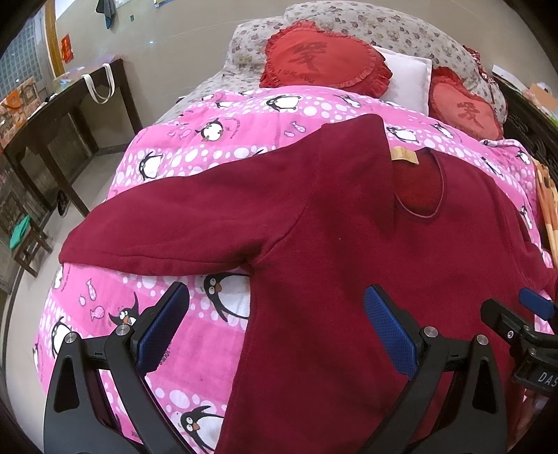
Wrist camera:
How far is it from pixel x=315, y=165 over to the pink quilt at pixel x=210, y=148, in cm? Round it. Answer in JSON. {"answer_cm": 14}
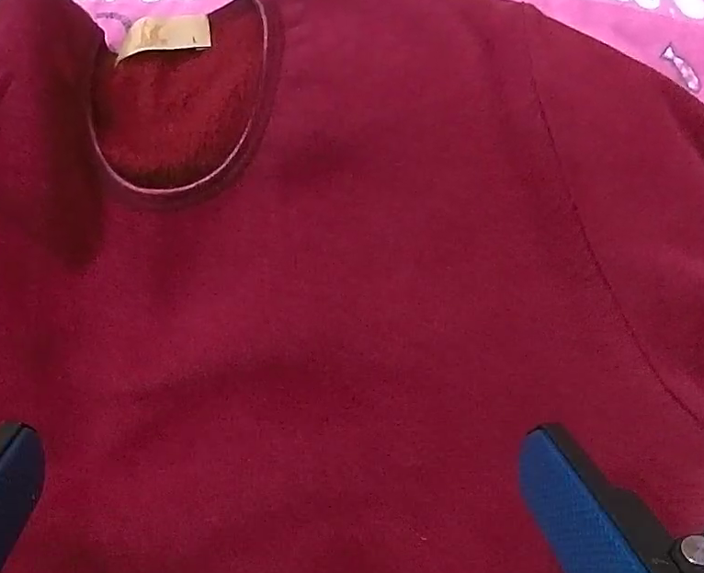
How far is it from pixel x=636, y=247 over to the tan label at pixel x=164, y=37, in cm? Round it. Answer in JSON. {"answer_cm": 21}
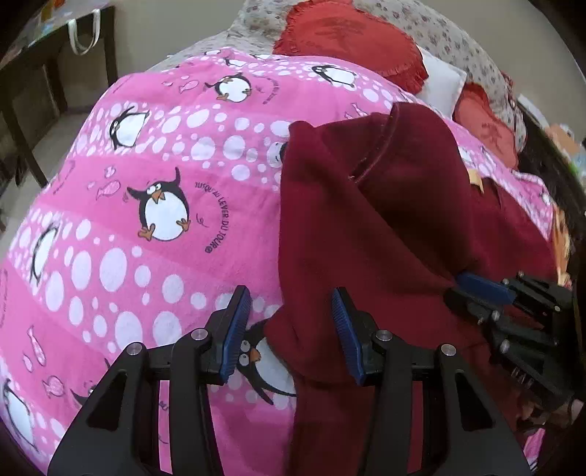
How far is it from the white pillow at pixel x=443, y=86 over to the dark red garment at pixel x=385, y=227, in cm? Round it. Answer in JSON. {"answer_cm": 71}
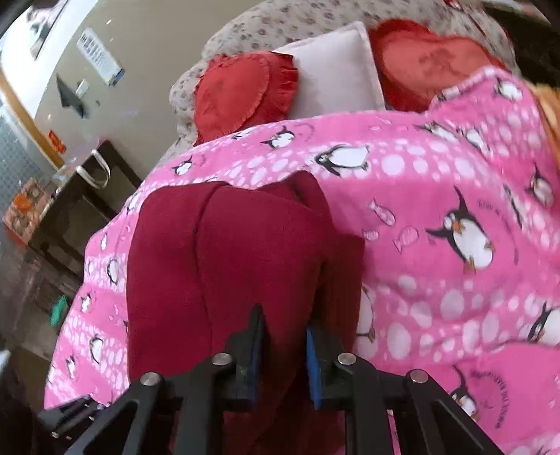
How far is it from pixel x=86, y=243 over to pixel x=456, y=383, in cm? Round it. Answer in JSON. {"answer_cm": 266}
